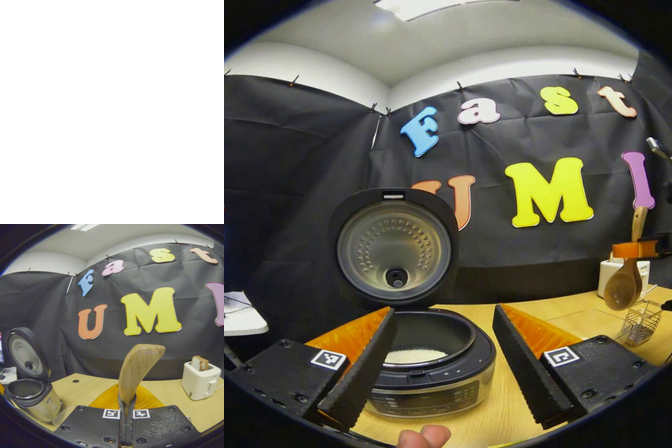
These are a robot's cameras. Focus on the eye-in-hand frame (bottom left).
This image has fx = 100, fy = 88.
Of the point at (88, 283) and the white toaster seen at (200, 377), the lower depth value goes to the white toaster seen at (200, 377).
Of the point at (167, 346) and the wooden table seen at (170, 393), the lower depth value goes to the wooden table seen at (170, 393).
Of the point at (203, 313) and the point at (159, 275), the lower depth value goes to the point at (203, 313).
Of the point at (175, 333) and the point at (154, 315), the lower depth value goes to the point at (175, 333).
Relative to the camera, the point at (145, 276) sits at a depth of 62.7cm.
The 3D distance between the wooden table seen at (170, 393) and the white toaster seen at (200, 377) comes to 20.8cm.
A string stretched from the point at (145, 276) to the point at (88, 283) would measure 65.9cm.
